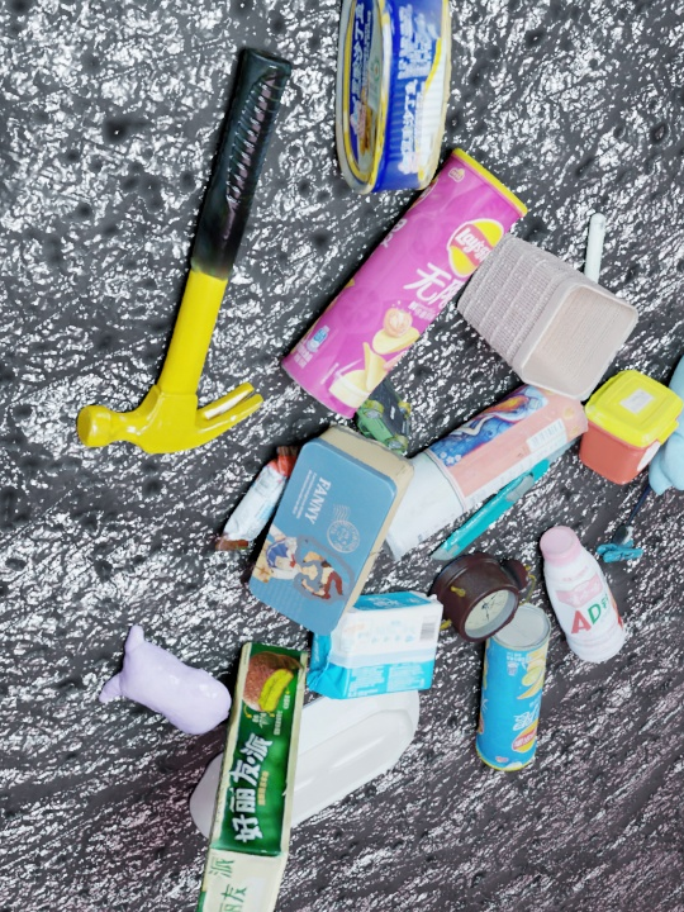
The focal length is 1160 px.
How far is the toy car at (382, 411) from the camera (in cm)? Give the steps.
Opposite edges: (358, 407), (407, 450)
Actual size across the view ~ 5.4 cm
Size in the image = sqrt((407 - 358)**2 + (450 - 407)**2) = 65 px
Depth = focal length * actual size / size in the image = 1160 * 5.4 / 65 = 96.4 cm
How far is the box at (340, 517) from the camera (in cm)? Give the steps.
Opposite edges: (365, 438), (288, 618)
Actual size across the view ~ 16.2 cm
Size in the image = sqrt((365 - 288)**2 + (618 - 438)**2) = 196 px
Depth = focal length * actual size / size in the image = 1160 * 16.2 / 196 = 95.9 cm
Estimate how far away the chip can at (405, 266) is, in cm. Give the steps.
Opposite edges: (494, 175), (309, 395)
Actual size across the view ~ 21.8 cm
Size in the image = sqrt((494 - 309)**2 + (395 - 175)**2) = 287 px
Depth = focal length * actual size / size in the image = 1160 * 21.8 / 287 = 88.1 cm
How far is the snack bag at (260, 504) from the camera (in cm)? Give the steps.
Opposite edges: (294, 447), (225, 550)
Actual size across the view ~ 10.3 cm
Size in the image = sqrt((294 - 225)**2 + (550 - 447)**2) = 124 px
Depth = focal length * actual size / size in the image = 1160 * 10.3 / 124 = 96.4 cm
